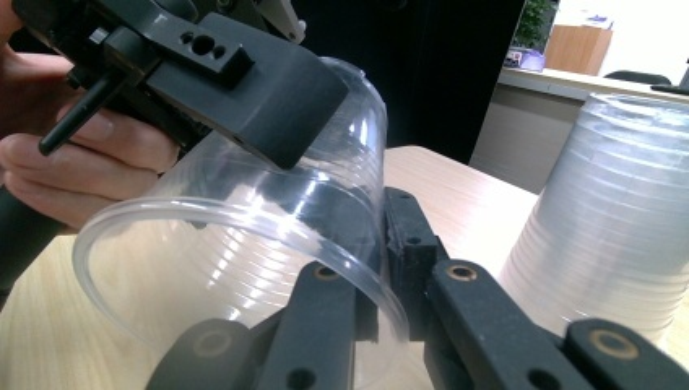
1. Say which is nearer to the lens: point column 577, row 207 or point column 290, row 31. Tell me briefly.
Point column 577, row 207 is closest.
2. Need the closer of point column 135, row 298 and point column 410, row 259 to the camera. Tell me briefly.
The nearer one is point column 410, row 259.
3. For this image, determine the depth of point column 606, row 255. Roughly is fine. Tell me briefly.
124 millimetres, roughly.
4. distance camera point column 478, row 57
Roughly is fine. Tell me briefly.
Approximately 1289 millimetres.
5. Give me the depth of point column 593, row 163. Roughly is fine. Tell me briefly.
I'd say 126 millimetres.
6. How far from point column 135, row 298 is point column 478, row 57? Roughly is fine. Tell me briefly.
About 1412 millimetres.
